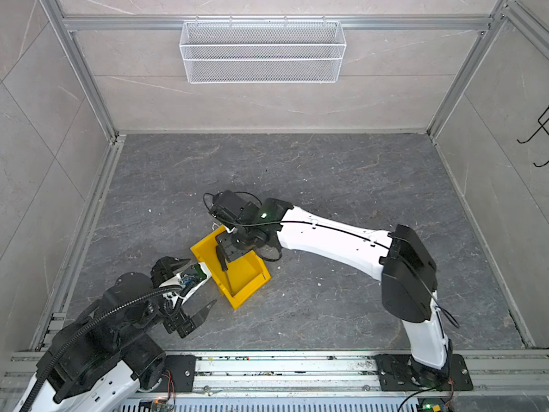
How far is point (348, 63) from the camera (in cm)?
105.9
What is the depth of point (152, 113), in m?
1.203
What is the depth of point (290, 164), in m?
1.141
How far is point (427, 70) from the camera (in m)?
1.079
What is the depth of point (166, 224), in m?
1.001
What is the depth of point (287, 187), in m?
1.085
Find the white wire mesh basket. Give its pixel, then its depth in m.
(315, 49), 0.925 m
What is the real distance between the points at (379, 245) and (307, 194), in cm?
56.3
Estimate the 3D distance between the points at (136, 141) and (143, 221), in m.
0.346
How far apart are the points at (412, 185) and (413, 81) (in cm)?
34.2
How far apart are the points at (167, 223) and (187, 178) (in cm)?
16.9
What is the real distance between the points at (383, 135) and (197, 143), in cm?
68.0
